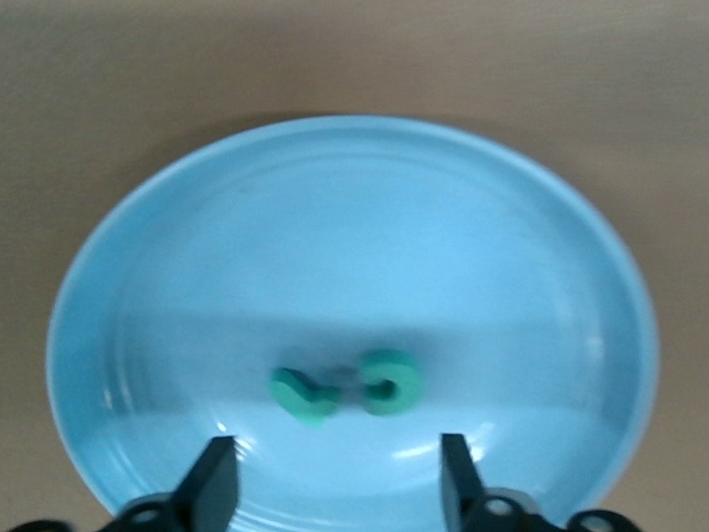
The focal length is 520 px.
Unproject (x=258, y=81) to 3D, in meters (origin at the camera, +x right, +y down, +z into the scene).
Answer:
(-0.028, -0.054, 0.152)

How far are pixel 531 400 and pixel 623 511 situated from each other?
0.09 meters

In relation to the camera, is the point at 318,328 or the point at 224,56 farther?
the point at 318,328

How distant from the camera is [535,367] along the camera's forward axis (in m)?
0.19

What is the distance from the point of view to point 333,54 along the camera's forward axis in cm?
14.9

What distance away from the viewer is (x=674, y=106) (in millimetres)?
156

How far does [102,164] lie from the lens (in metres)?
0.16

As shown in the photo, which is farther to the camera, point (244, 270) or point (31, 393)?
point (31, 393)

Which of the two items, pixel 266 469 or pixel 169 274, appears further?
pixel 266 469

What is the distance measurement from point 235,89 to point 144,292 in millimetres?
73

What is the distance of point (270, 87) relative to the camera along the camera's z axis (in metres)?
0.15

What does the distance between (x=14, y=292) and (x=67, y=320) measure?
3.4cm

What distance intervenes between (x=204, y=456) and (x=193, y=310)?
0.06 metres

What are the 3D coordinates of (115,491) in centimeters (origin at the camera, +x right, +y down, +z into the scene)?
(-8.7, 8.2, 19.2)

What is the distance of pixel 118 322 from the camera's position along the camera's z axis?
0.17 meters

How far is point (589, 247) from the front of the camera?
0.552 feet

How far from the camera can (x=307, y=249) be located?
0.17 m

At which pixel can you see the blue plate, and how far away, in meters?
(342, 204), 0.166 meters
